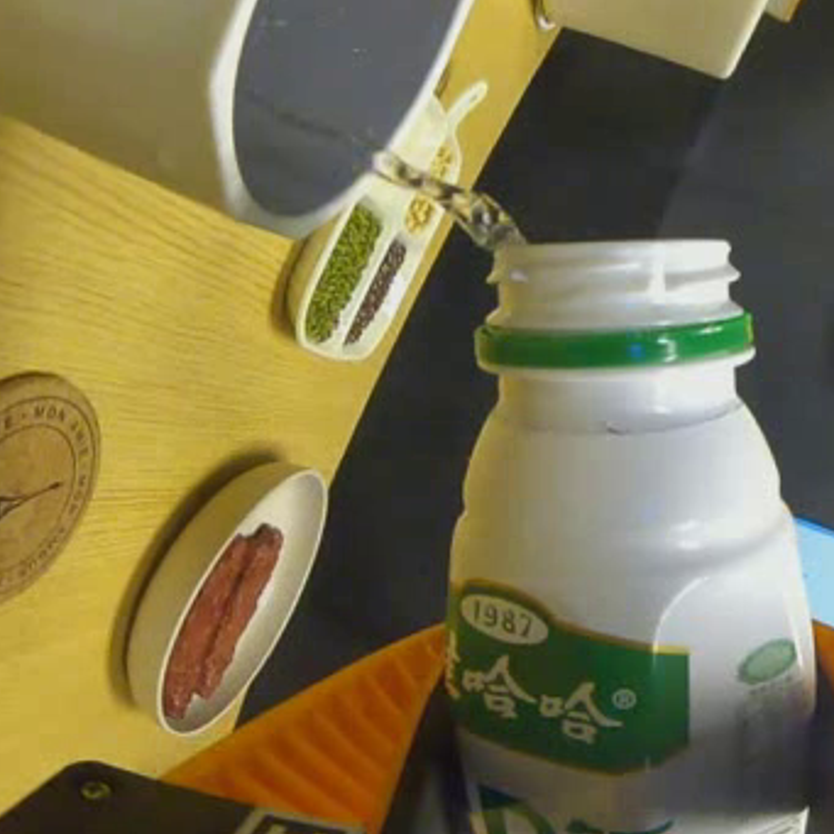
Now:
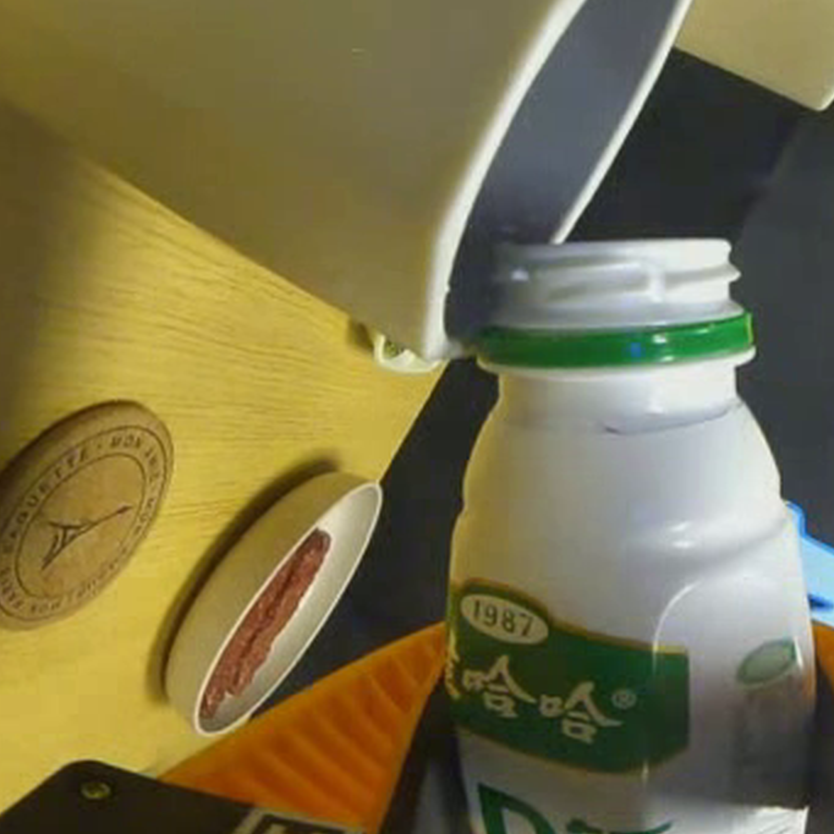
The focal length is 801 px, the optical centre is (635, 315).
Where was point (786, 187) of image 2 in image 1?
[710, 160]
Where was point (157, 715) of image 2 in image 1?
[122, 704]
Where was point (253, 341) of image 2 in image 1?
[171, 320]
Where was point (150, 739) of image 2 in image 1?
[135, 736]
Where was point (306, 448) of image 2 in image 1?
[244, 437]
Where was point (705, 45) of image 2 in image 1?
[603, 23]
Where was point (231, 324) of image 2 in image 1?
[146, 301]
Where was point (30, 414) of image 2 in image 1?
out of view
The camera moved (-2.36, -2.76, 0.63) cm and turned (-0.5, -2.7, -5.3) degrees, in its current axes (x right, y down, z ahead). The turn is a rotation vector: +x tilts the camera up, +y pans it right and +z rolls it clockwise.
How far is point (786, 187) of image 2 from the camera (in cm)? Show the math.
Same point in image 1: (710, 160)
Lens distortion: too large to triangulate
Depth by eye: about 73.6 cm
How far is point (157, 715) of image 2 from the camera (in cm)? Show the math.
Same point in image 1: (122, 704)
Lens distortion: too large to triangulate
Depth by eye: about 33.0 cm
